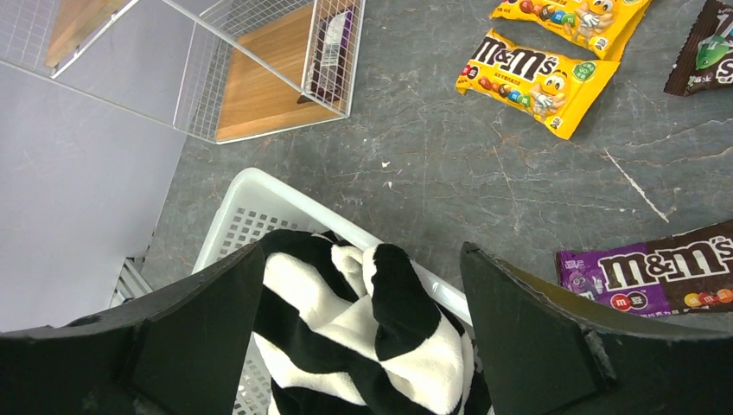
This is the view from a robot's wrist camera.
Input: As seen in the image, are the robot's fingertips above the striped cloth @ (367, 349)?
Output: Yes
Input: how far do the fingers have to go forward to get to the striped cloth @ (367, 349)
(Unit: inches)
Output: 0.6 in
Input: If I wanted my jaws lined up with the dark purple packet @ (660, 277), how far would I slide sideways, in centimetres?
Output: Right by 19.1 cm
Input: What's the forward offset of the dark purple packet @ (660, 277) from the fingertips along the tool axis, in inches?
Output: 1.3 in
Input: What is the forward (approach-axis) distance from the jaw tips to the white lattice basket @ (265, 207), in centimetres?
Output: 19.0 cm
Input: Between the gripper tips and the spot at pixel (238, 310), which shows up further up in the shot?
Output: The gripper tips
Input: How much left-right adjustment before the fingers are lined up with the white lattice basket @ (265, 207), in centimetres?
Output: Left by 11.2 cm
